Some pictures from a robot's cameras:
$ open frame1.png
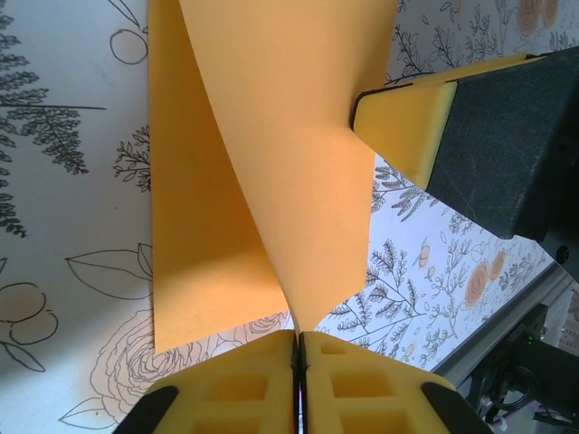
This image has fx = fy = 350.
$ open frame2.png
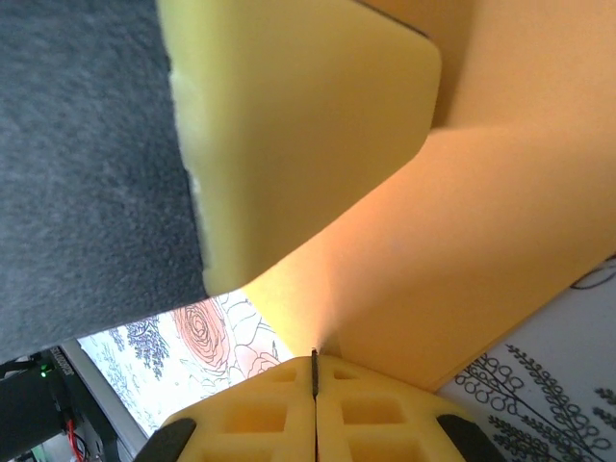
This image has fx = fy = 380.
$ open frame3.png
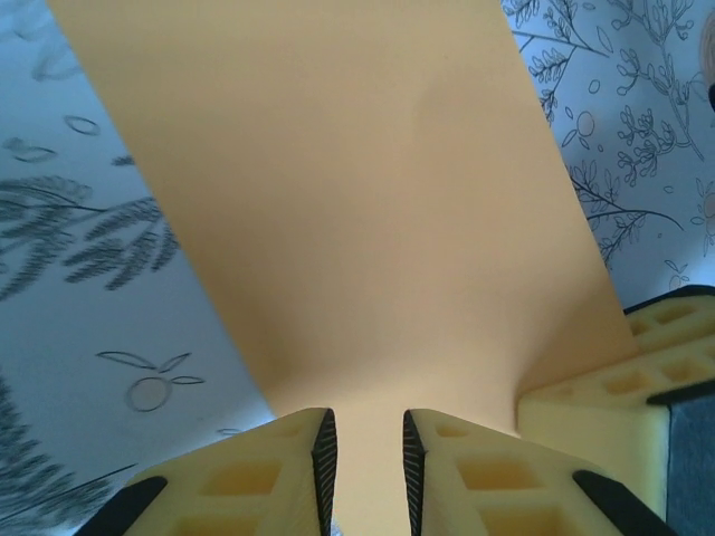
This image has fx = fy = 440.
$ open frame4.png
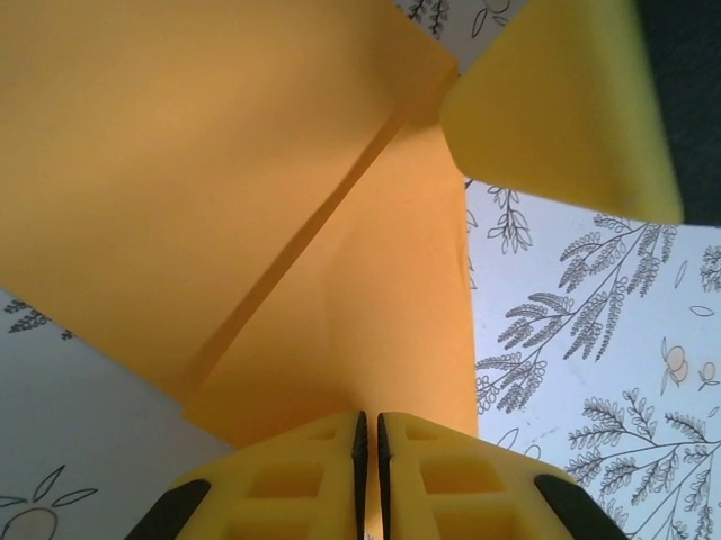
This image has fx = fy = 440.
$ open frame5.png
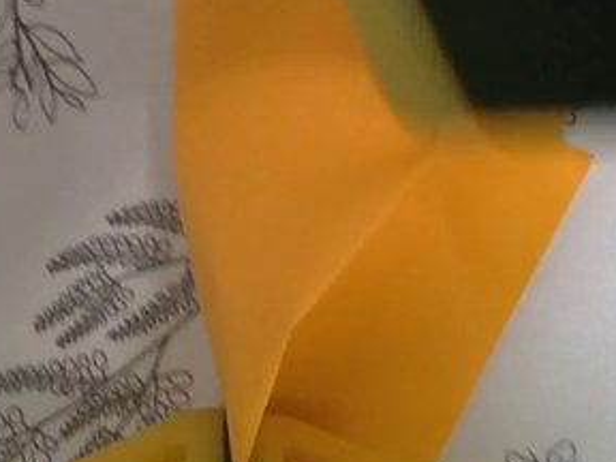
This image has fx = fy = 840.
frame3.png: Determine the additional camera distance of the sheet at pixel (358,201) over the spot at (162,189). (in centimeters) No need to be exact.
2 centimeters
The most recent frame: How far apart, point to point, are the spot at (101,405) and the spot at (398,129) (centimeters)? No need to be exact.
5 centimeters
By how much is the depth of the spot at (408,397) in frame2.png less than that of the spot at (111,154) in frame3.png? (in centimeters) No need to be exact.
2 centimeters
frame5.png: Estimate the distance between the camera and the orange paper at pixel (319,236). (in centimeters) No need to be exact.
9 centimeters
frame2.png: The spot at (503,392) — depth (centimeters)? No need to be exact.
6 centimeters
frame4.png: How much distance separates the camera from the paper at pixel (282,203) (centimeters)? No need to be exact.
10 centimeters
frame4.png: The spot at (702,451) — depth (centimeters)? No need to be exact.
16 centimeters
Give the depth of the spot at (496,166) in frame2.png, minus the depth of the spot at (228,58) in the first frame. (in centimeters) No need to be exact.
-5 centimeters
